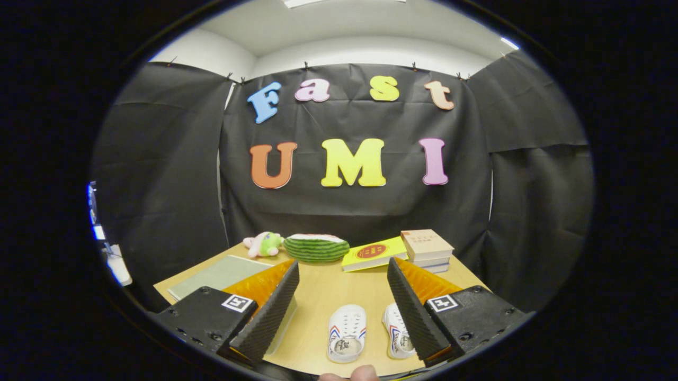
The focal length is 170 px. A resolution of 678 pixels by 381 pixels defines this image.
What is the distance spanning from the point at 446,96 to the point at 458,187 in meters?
0.68

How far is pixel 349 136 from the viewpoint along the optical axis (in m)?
0.88

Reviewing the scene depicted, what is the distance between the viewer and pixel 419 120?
0.82 metres

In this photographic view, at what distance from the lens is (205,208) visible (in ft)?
2.65

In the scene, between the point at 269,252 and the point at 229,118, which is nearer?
the point at 269,252

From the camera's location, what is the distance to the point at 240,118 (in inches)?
35.58

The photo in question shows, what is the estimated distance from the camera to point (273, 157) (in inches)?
36.20

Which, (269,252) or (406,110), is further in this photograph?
(406,110)

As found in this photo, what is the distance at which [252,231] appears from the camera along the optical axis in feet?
3.18

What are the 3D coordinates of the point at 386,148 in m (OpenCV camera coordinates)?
(0.227, -0.266, 0.867)

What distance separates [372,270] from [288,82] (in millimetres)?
1341

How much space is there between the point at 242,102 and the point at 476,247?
2023mm

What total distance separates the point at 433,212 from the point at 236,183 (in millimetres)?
1200

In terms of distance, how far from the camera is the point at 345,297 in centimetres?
45.2

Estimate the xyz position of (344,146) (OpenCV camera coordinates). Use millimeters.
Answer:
(4, -281, 890)

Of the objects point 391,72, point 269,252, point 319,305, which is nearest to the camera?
point 319,305

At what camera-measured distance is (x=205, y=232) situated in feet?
2.60

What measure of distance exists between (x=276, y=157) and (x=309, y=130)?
26.2 cm

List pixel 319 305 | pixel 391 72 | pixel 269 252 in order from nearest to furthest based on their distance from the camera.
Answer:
1. pixel 319 305
2. pixel 269 252
3. pixel 391 72

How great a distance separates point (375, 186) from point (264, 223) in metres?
0.70

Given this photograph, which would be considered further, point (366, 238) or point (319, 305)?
point (366, 238)

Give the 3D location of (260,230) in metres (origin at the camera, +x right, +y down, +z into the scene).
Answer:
(-0.519, 0.271, 0.947)

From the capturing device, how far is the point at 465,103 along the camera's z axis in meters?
0.75
